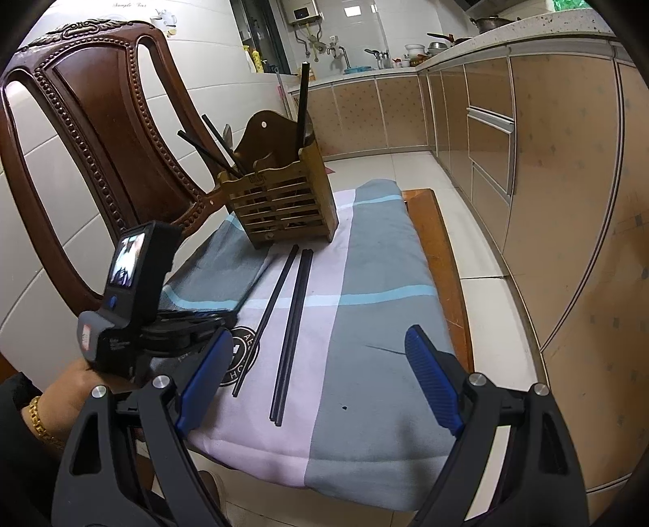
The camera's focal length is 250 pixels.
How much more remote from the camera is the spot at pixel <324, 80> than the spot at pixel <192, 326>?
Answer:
Around 156.1 centimeters, I think.
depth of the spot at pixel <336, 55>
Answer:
About 190.6 centimeters.
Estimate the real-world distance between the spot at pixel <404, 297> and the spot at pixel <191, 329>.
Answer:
~20.0 centimeters
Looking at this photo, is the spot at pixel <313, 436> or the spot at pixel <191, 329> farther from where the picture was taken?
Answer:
The spot at pixel <191, 329> is further away.
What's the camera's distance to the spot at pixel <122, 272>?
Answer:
Close to 18.9 centimeters.
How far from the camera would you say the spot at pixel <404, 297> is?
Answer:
Roughly 23.3 centimeters.
